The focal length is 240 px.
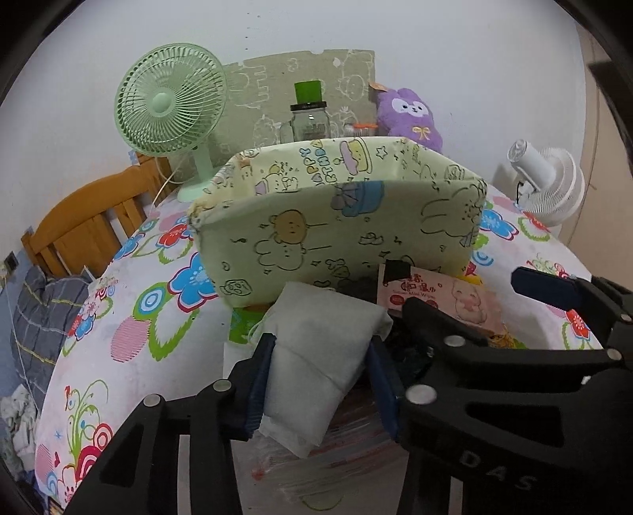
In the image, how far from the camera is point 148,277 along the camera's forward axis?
0.250 metres

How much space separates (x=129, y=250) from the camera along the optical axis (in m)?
0.313

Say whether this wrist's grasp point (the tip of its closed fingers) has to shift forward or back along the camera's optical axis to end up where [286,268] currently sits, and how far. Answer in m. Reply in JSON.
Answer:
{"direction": "forward", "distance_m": 0.021}

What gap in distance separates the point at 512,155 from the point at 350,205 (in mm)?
725

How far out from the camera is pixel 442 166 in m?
0.169

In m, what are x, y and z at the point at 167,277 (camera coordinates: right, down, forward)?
(-0.175, 0.000, 0.243)

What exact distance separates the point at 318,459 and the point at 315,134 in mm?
480

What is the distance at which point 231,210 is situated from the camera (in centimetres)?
11.9

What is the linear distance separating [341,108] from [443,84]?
0.308 metres

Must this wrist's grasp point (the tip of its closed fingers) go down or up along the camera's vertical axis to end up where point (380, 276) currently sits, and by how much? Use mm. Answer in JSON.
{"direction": "up", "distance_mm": 35}

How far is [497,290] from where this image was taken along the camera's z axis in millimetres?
180

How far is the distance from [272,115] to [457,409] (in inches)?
24.66

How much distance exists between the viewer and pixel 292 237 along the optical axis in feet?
0.450

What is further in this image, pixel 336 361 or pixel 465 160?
pixel 465 160

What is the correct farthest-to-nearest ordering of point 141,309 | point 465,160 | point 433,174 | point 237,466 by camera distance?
point 465,160 > point 141,309 > point 433,174 > point 237,466

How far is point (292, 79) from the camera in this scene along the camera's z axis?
0.430 meters

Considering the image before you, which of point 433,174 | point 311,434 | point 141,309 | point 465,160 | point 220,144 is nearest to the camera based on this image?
point 311,434

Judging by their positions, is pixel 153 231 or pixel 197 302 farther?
pixel 153 231

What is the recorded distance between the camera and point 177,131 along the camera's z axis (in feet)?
0.982

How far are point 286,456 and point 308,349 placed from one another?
75 millimetres

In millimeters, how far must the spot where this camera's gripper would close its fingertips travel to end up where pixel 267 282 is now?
52

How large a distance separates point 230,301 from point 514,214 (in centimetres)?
40.5

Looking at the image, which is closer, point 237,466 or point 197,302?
point 237,466

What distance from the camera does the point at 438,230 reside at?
0.473 feet

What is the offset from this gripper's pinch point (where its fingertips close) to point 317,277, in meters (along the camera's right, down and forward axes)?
(-0.001, -0.034, 0.029)

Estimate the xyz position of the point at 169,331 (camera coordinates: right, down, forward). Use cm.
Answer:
(-13.3, 4.9, 18.4)

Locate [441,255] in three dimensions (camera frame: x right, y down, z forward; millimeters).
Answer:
(87, -15, 157)
